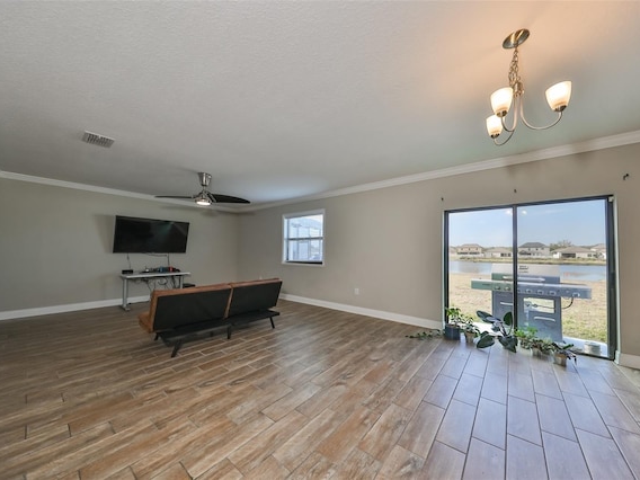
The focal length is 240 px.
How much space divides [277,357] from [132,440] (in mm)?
1487

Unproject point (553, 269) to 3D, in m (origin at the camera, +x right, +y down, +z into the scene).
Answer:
(3.22, 0.41, 3.15)

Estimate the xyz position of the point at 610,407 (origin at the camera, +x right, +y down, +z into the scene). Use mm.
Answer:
(2477, 1425, 1930)

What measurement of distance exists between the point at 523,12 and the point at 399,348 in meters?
3.34

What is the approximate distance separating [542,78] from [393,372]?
2983 millimetres

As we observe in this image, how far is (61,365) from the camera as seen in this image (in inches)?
110

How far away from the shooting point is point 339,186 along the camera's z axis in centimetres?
505

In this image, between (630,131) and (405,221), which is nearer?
(630,131)

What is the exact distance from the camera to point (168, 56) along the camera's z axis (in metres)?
1.72

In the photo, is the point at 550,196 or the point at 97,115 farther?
the point at 550,196

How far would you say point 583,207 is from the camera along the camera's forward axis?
118 inches

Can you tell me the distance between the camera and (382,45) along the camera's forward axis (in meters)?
1.56

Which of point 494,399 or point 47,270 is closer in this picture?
point 494,399

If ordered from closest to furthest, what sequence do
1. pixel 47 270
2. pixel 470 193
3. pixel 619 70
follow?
pixel 619 70 < pixel 470 193 < pixel 47 270

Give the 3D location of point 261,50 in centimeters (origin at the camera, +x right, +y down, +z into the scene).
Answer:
(-38, -128, 163)

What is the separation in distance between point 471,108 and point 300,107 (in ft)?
5.39

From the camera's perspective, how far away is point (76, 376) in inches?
100

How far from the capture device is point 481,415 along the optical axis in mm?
1880

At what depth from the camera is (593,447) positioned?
1.54 m

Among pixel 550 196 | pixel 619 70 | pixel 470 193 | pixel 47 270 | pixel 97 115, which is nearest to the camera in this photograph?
pixel 619 70

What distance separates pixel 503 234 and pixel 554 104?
2.49m

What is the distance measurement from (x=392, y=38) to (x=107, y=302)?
280 inches

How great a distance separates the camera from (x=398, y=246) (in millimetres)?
4436
